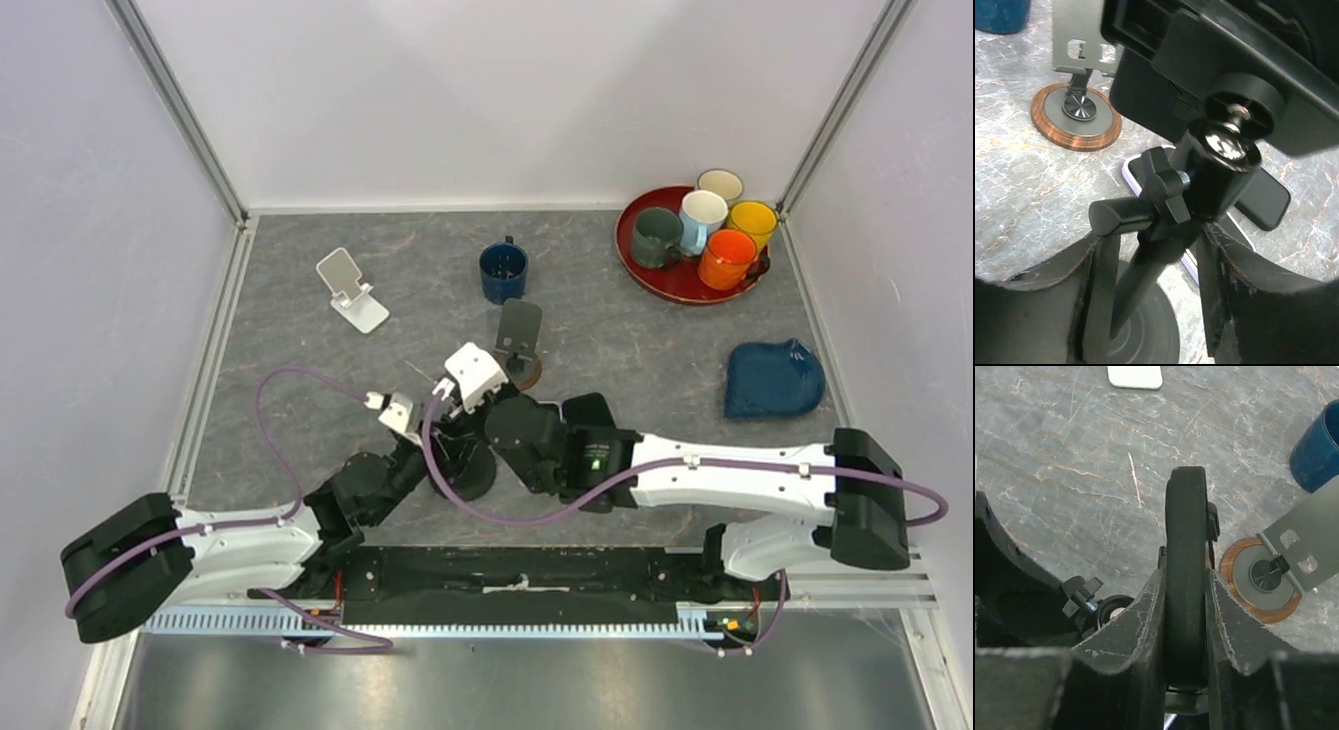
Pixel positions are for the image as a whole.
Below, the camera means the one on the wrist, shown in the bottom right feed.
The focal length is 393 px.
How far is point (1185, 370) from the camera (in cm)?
51.8
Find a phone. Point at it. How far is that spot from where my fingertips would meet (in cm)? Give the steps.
Where the fingertips would meet: pixel (1186, 578), depth ≈ 14.9 cm
Phone: pixel (1188, 513), depth ≈ 13.9 cm
Ahead = object depth − fingertip depth = 13.9 − 14.9 = -1.0 cm
Right of the fingertips ≈ 0.1 cm
Down from the fingertips ≈ -2.4 cm
Distance = √(ahead² + right² + down²) = √((-1.0)² + 0.1² + (-2.4)²) = 2.6 cm
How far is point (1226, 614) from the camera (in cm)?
9.8
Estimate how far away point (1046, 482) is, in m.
0.398
